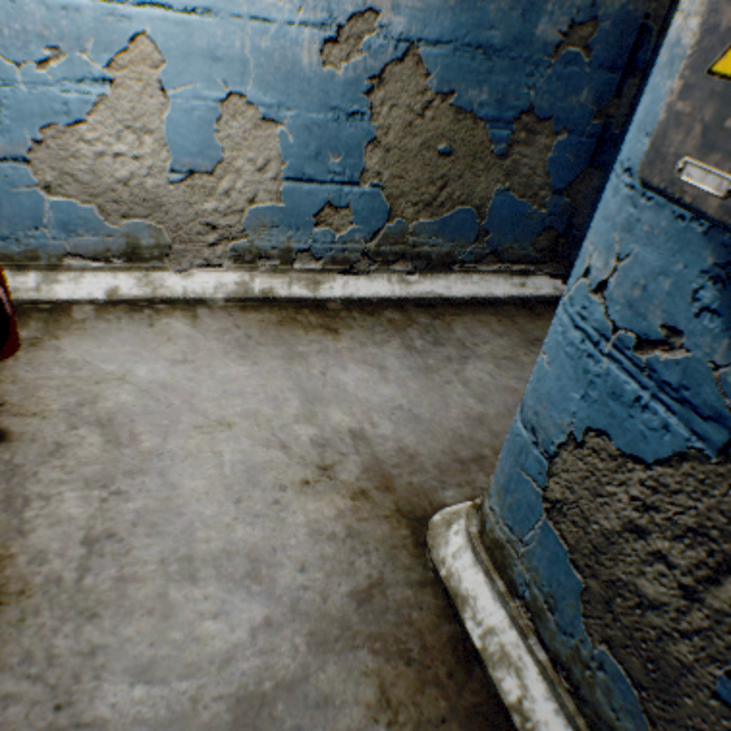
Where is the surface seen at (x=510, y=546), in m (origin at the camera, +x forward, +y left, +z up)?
(1.72, -0.40, -0.51)

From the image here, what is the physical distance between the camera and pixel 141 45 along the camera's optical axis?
8.10ft

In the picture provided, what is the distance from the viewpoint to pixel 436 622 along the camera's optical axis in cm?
180

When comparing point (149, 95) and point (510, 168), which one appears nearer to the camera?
point (149, 95)

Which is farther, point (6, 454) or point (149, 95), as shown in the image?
point (149, 95)

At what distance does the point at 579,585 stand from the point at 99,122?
8.17ft

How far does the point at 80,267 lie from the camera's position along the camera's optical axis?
2.86 m

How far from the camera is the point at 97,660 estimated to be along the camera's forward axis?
5.00 feet

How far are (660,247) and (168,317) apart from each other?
2288 millimetres

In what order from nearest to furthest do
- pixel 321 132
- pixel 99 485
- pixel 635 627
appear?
pixel 635 627
pixel 99 485
pixel 321 132

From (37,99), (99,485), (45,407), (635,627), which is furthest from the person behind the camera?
(37,99)

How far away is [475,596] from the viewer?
179 cm

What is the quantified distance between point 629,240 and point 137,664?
1.53m

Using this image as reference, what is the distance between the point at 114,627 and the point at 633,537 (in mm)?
1311

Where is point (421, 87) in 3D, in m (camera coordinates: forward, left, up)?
(2.94, -0.26, 1.29)

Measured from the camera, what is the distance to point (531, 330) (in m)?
3.47

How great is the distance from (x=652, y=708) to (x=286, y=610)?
945 mm

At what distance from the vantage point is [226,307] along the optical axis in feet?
10.2

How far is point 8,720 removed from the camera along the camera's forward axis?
1.37 metres

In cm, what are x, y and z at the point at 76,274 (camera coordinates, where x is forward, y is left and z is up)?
(287, 136, 42)

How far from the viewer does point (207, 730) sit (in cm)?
144

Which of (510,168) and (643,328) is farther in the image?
(510,168)

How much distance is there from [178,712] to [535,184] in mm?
3036
